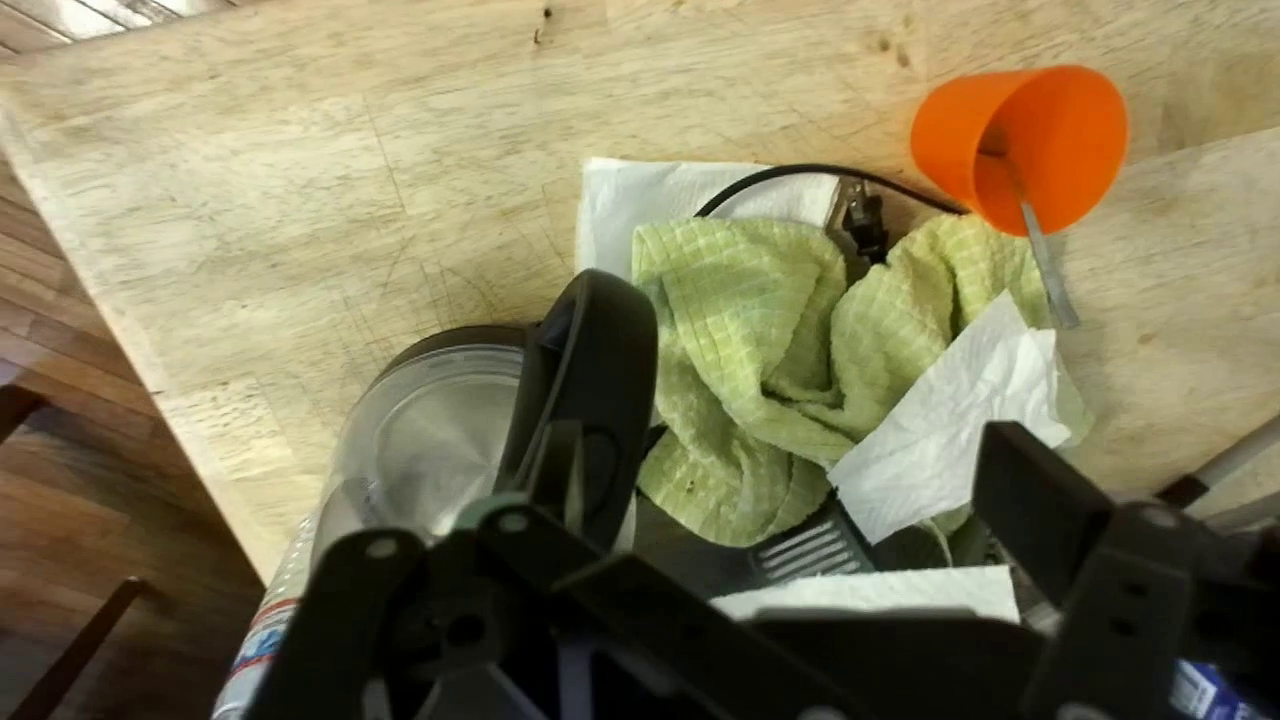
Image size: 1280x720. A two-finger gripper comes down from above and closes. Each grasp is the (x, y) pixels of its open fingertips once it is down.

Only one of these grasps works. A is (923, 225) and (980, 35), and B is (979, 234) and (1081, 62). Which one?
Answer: B

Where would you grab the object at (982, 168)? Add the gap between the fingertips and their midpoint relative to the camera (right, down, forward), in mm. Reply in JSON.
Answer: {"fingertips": [[968, 232], [1052, 48]], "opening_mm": 90, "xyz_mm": [178, -108, 360]}

